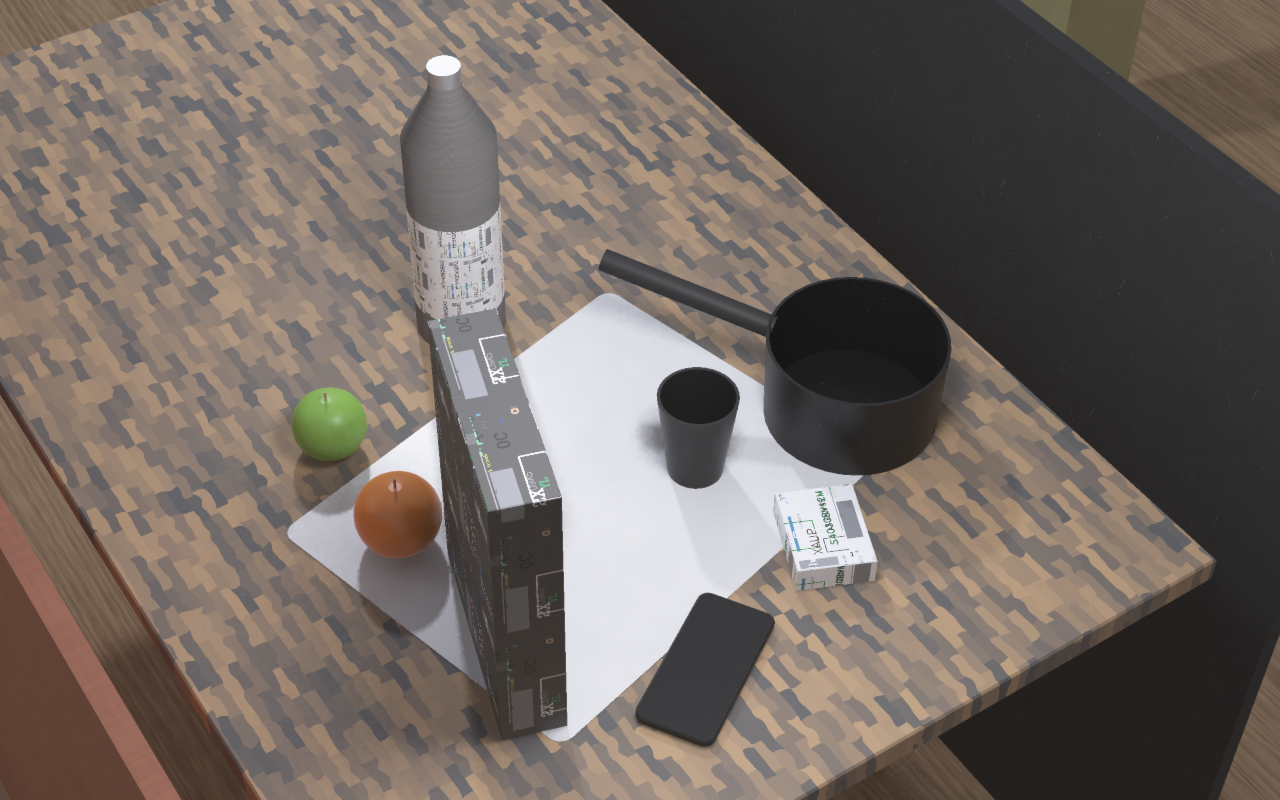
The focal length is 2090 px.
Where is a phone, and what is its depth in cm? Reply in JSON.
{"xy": [705, 669], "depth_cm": 175.8}
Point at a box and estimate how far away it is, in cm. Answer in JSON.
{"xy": [501, 522], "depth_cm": 152.3}
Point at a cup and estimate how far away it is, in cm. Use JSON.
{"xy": [697, 424], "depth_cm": 183.7}
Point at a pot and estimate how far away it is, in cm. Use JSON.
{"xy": [835, 361], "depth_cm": 202.3}
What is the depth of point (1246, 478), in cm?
195.4
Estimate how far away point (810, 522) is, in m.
1.847
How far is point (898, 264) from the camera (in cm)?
232.9
